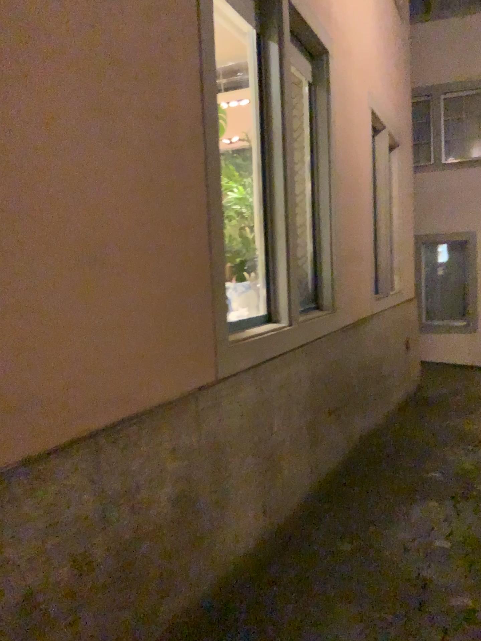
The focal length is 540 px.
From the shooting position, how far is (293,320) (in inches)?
138

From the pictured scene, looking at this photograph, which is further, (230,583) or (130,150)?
(230,583)

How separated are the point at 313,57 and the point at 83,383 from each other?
11.0 feet

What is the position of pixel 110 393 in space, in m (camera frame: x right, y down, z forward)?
(-0.43, 0.26, 1.76)

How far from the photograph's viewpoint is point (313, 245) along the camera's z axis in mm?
4113

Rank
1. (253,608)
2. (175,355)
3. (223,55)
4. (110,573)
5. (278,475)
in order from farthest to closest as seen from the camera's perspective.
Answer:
(223,55), (278,475), (253,608), (175,355), (110,573)

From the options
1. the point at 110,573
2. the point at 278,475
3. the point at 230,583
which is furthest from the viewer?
the point at 278,475

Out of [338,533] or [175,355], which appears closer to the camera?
[175,355]

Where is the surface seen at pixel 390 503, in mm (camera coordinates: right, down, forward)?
(1013, 1271, 3584)

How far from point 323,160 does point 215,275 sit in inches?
86.8

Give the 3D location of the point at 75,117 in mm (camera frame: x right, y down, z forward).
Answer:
(-496, -591, 1617)

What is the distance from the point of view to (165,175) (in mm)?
2090

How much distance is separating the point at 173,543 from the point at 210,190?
149 cm

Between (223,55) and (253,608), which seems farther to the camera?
(223,55)

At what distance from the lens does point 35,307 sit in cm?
146

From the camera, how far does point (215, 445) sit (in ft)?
7.82

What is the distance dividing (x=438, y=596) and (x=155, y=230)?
2.05 m

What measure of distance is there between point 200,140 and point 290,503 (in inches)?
84.9

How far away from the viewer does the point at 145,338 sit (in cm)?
195

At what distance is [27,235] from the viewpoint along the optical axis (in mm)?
1443

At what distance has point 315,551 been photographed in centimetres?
285

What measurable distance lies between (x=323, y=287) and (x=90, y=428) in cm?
282

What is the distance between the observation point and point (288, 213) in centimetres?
339
